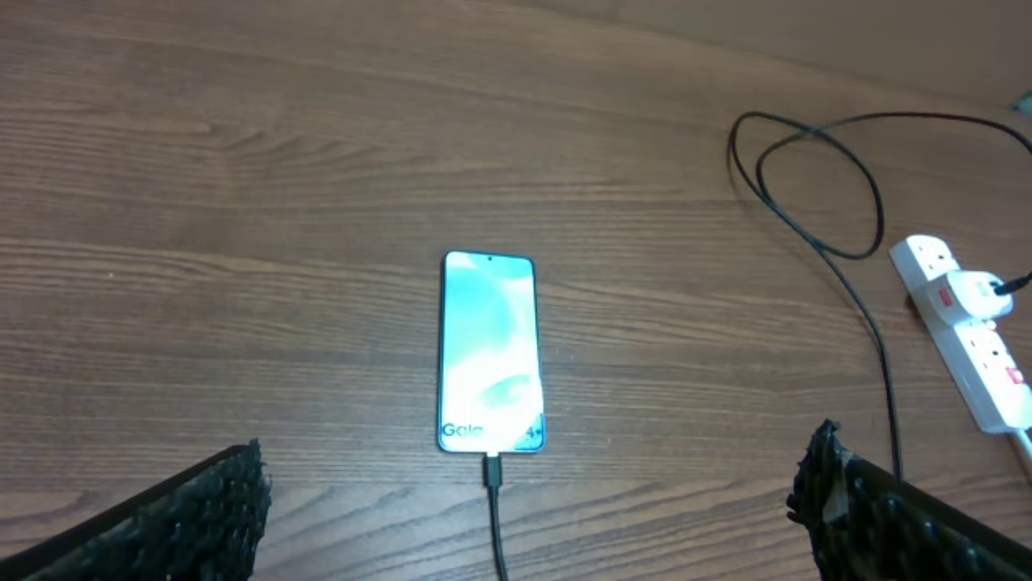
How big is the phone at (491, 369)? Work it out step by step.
True size ~ 15.6 cm
Endpoints: (491, 254), (491, 452)
Apparent size = 452 - 254 = 198 px
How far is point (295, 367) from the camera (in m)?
0.357
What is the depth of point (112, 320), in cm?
34.1
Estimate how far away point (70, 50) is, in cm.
42.5
